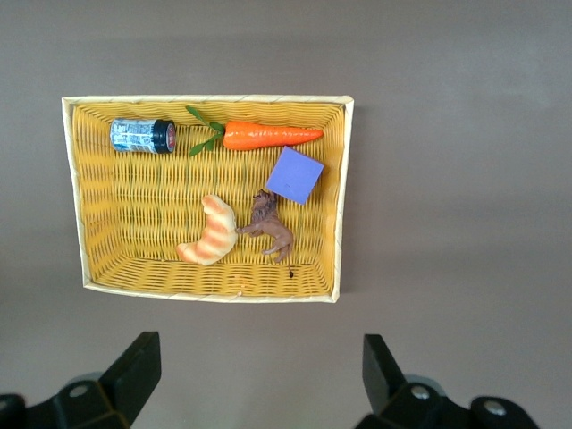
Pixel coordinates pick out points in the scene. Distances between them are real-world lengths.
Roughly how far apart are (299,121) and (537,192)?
1.241 ft

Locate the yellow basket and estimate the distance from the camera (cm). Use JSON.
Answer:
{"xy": [80, 206], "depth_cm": 49.5}

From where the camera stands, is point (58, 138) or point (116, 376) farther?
point (58, 138)

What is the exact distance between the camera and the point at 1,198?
0.556 meters

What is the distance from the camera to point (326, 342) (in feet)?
1.928

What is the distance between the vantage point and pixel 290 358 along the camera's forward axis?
597mm

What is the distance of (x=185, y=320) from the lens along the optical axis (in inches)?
23.19

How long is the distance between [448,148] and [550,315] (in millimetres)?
330

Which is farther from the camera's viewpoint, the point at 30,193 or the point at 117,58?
the point at 30,193

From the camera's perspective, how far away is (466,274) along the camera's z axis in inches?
21.77

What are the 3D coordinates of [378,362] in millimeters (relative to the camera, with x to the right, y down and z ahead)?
(32, 53, 123)

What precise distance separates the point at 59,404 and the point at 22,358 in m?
0.688

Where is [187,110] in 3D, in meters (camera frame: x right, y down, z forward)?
(-0.138, -0.144, 0.471)

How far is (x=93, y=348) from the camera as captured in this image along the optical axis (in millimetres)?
607

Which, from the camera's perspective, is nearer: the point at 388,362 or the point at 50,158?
the point at 388,362

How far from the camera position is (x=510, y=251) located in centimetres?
54.2

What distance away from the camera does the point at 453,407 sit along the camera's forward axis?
0.104 m

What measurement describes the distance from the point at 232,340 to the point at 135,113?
39.3 cm
